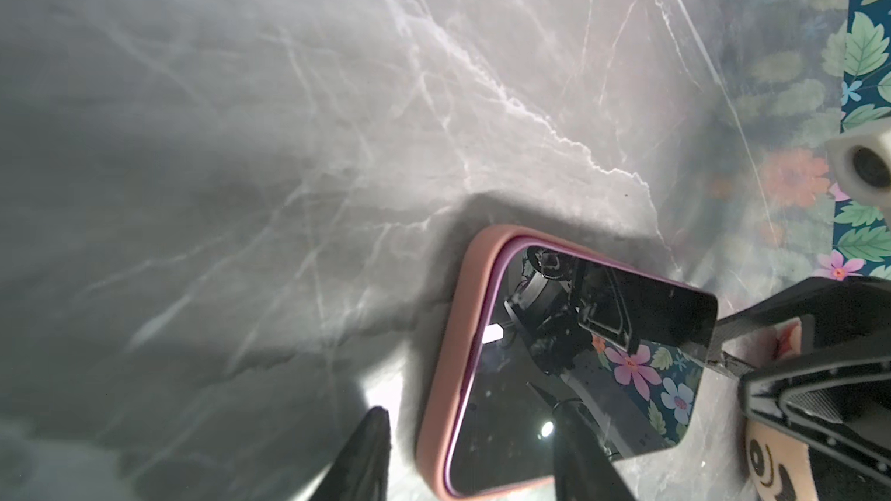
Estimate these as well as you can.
How far is the pink case located at (452, 349) from where the fingertips are? In millimeters, please. No need to be exact.
21 millimeters
how far r the fingers from the phone located at (573, 373)
(A) 50 millimeters
(B) 70 millimeters
A
